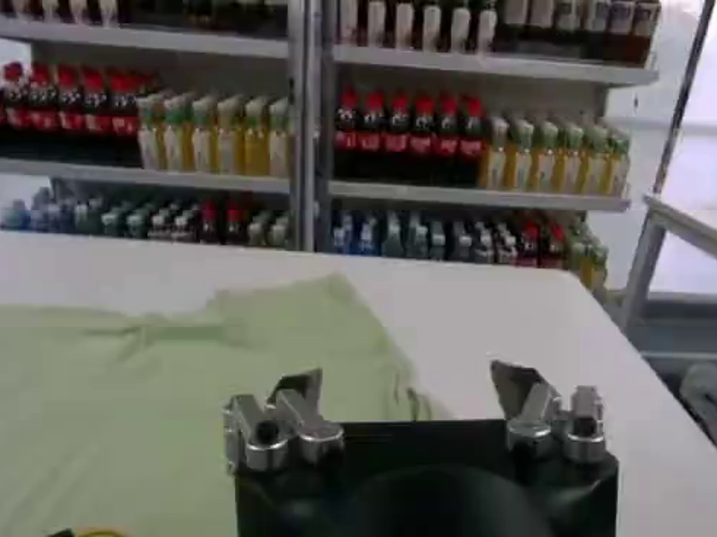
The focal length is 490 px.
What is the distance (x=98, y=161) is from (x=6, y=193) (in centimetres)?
88.7

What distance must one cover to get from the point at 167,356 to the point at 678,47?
1.966m

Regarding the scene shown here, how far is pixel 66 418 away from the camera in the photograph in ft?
1.264

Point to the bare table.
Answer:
[539,329]

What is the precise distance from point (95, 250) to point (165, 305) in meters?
0.211

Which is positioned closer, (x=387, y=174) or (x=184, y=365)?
(x=184, y=365)

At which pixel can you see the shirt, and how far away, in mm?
[117,380], 432 mm

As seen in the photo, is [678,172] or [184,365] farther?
[678,172]

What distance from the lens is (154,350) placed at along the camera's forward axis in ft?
1.570

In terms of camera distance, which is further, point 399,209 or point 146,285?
point 399,209

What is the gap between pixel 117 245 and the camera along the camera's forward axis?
71.2 cm

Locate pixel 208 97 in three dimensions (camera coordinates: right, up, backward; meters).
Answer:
(-0.437, 0.502, -1.466)

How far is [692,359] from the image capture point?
4.526 feet

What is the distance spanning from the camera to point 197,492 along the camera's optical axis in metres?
0.324

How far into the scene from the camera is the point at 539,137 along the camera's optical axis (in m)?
1.344

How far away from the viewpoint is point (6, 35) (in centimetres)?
134.8

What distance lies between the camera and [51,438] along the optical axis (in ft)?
1.200

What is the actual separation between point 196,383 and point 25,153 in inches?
53.12

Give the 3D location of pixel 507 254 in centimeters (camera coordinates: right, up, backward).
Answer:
(45.0, 4.1, -142.4)
